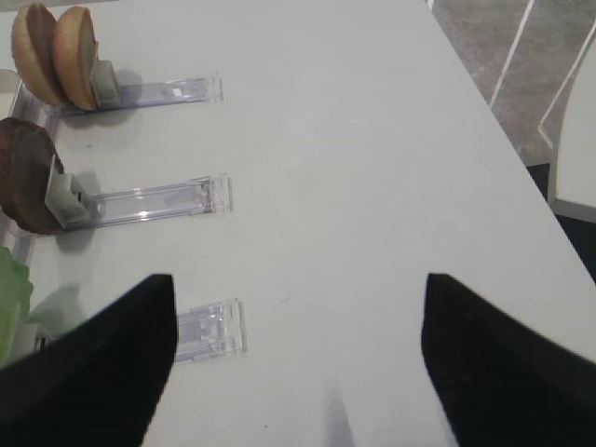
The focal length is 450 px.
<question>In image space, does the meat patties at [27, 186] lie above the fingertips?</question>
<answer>yes</answer>
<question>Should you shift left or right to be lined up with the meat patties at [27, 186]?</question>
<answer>left</answer>
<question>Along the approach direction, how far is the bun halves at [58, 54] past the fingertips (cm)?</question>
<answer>approx. 32.6 centimetres</answer>
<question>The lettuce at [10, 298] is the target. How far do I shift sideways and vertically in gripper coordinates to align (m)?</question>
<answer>0.173 metres left, then 0.083 metres down</answer>
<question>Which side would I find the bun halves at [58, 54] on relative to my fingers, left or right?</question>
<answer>left</answer>
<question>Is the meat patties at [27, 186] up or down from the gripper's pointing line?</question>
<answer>down</answer>
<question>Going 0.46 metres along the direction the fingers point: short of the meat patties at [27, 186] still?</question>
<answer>no</answer>
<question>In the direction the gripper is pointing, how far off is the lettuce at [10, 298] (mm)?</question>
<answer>approx. 133 millimetres</answer>
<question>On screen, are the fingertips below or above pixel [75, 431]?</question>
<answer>above</answer>
